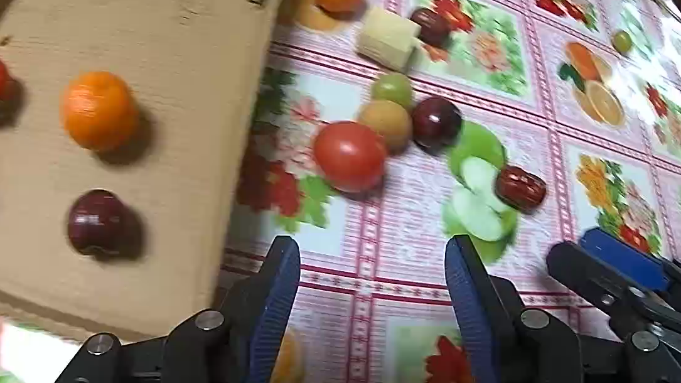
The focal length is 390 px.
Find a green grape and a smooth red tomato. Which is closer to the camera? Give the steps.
Green grape: pixel (392, 88), depth ≈ 20.2 cm
Smooth red tomato: pixel (350, 156), depth ≈ 16.6 cm
Comparison: 16.6 < 20.2
Closer to the camera: smooth red tomato
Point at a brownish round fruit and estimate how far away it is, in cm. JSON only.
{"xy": [388, 122], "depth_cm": 18.7}
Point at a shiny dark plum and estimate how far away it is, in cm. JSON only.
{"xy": [99, 223], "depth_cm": 11.9}
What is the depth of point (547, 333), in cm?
7.0
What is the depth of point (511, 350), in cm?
7.0
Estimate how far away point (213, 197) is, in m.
0.160
